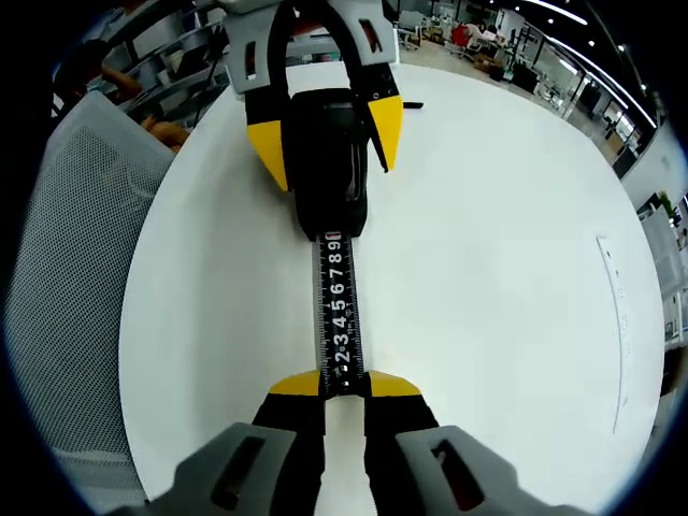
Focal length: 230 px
With the gripper opened to 40 millimeters, will the black tape measure at [342, 371] fit between the fingers? Return JSON.

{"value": true}

